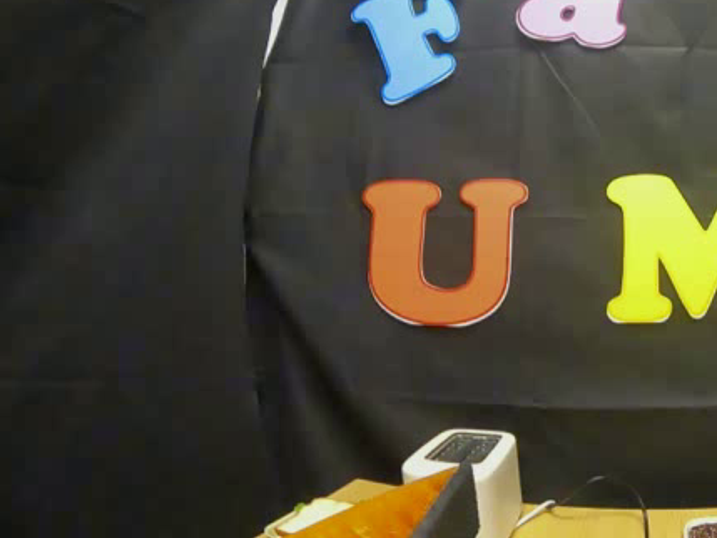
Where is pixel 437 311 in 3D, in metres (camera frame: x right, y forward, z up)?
(0.140, 0.961, -0.086)

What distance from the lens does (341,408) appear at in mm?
1031

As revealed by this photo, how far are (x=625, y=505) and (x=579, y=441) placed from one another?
6.26 inches

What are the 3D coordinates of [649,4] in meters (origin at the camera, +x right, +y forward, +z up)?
(0.523, 0.832, 0.616)

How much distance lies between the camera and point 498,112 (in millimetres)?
954

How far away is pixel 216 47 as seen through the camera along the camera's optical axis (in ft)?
3.468

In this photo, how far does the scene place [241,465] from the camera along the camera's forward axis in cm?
100.0

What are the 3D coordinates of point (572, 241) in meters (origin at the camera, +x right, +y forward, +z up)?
(0.370, 0.872, 0.054)

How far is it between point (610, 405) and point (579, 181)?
45.7 centimetres

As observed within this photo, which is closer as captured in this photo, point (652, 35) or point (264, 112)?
point (652, 35)

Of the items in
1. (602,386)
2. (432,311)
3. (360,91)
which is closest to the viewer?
(602,386)

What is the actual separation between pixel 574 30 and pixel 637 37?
13.0 centimetres

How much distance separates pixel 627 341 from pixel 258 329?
721mm

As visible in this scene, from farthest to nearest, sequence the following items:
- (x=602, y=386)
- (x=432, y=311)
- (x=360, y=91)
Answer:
(x=360, y=91) > (x=432, y=311) > (x=602, y=386)

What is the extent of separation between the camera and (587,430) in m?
0.824

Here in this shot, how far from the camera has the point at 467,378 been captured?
0.927 metres

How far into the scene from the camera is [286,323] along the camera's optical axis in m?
1.093

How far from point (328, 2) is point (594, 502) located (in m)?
1.346

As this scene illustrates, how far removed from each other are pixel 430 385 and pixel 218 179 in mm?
613

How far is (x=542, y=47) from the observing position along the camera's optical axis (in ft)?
3.045

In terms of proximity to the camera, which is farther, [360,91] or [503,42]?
[360,91]

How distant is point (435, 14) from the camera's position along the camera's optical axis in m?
1.042
